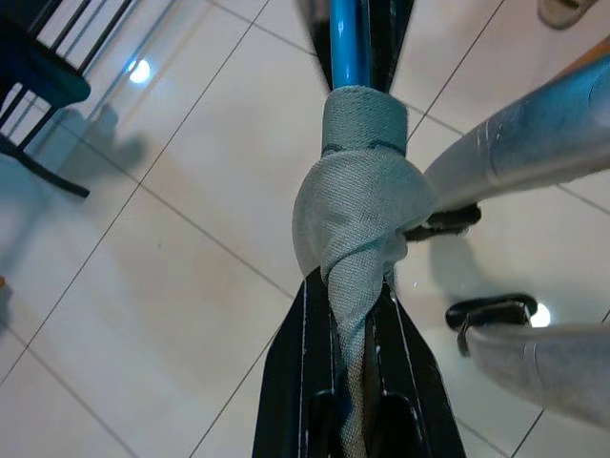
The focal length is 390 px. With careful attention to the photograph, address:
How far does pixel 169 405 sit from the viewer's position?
2.811ft

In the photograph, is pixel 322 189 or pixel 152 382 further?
pixel 152 382

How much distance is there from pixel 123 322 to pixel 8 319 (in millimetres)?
310

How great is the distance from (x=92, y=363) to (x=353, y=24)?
1.015 meters

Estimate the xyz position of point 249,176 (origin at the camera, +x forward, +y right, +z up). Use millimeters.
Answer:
(914, -141, 117)

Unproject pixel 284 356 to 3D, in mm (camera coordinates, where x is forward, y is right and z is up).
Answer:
(71, -5, -24)

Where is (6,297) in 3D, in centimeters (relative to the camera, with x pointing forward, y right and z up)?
(96.1, -75.7, -17.6)

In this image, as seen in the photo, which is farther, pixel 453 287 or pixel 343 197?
pixel 453 287

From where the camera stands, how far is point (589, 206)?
73.2 centimetres

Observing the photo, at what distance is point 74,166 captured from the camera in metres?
0.983

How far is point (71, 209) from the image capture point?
96.4cm

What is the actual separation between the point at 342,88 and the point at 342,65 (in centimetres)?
1.1

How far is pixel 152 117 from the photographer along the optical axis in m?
0.978

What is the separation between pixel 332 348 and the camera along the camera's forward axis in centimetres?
7.2

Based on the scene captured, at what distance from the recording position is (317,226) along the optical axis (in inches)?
3.62

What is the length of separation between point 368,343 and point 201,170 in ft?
3.007

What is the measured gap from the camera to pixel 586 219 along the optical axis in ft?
2.393

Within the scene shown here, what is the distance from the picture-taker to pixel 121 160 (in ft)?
3.164

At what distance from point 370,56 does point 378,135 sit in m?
0.029

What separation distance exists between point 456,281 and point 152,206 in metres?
0.708

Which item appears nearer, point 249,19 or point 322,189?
point 322,189
